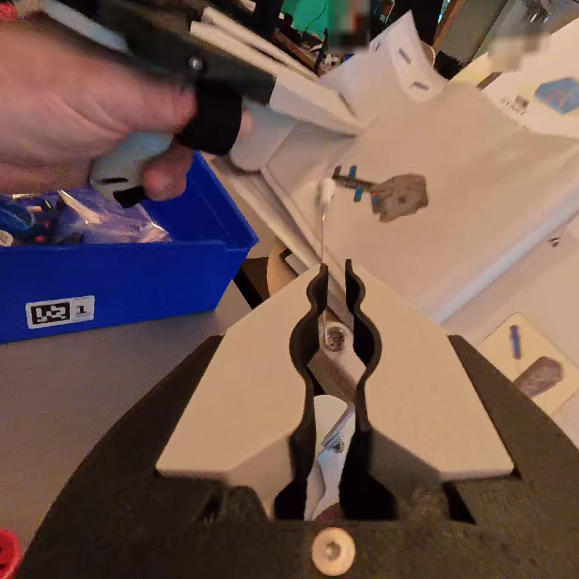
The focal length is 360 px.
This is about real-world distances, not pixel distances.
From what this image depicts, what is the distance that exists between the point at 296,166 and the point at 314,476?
239 mm

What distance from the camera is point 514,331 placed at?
0.152 meters

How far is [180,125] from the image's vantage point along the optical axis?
19.1cm

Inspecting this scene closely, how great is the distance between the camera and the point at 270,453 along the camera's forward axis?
67mm

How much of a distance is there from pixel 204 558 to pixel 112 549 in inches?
0.61

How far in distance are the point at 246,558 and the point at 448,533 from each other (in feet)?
0.092

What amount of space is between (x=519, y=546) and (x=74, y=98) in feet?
0.706

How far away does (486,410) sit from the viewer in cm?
6.9

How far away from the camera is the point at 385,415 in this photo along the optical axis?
0.070m

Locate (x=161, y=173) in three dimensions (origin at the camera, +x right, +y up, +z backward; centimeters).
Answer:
(-7.3, 6.7, -23.0)

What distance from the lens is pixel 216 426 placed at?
0.073 metres

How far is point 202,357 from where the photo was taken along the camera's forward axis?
0.090 meters

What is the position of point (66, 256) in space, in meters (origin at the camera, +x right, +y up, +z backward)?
(-0.137, 0.020, -0.252)

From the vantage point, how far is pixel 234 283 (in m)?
0.434

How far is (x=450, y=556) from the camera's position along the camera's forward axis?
0.148ft

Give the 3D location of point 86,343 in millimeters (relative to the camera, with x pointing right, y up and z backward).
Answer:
(-160, -45, -319)
